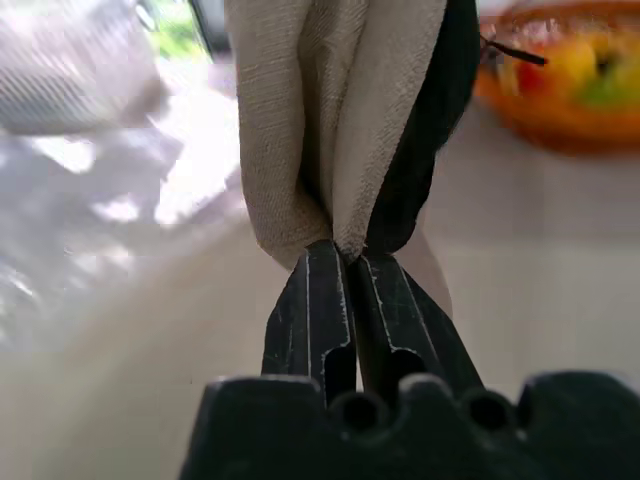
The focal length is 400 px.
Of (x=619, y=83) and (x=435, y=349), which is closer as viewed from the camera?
(x=435, y=349)

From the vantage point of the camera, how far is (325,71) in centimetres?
10.1

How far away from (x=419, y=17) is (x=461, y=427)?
73 mm

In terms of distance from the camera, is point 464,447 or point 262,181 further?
point 262,181

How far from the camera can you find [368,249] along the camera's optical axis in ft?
0.29

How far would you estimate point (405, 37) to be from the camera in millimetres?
79

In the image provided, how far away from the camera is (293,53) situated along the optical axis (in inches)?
3.87

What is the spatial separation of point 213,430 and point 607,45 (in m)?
0.41

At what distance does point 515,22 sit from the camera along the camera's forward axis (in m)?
0.36

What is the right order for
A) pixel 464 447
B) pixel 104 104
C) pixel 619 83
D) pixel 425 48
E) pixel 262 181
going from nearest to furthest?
pixel 464 447
pixel 425 48
pixel 262 181
pixel 619 83
pixel 104 104

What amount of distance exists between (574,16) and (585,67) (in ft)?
0.31

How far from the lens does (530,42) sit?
35.2 centimetres

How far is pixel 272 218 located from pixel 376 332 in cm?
6.1

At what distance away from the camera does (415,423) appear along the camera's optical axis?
54 mm

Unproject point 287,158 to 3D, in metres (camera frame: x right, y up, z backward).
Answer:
(-0.008, 0.023, -0.110)

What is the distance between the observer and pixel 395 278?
0.255ft

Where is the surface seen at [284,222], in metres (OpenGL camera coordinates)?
(-0.009, 0.005, -0.119)

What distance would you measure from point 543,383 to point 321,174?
7.6cm

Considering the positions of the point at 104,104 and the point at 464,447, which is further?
the point at 104,104

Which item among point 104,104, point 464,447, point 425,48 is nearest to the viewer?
point 464,447

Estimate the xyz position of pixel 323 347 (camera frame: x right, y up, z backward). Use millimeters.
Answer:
(1, -17, -62)

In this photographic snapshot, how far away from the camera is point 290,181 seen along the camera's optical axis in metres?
0.11

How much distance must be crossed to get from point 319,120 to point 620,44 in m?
0.36
